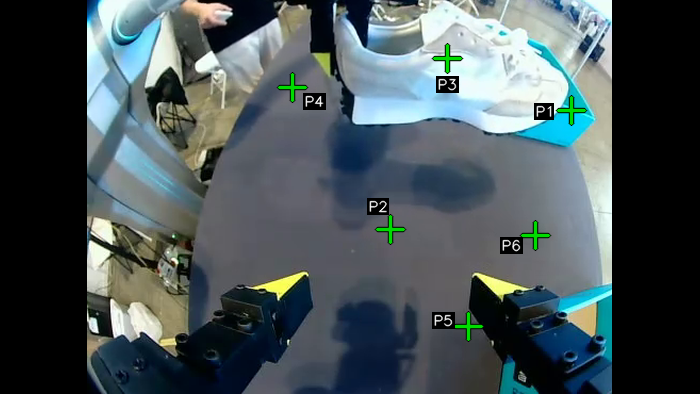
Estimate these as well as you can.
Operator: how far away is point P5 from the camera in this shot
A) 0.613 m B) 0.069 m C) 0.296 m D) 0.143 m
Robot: C
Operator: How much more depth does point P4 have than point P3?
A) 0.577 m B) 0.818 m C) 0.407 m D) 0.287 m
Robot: C
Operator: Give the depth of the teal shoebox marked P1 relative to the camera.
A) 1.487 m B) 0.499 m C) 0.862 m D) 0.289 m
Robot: D
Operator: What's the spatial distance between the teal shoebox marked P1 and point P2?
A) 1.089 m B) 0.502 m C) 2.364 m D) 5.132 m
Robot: B
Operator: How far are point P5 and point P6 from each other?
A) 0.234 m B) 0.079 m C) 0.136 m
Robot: A
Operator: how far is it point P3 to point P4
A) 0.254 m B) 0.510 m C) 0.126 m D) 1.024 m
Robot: B
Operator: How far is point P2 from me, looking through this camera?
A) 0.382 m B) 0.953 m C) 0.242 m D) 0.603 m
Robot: A
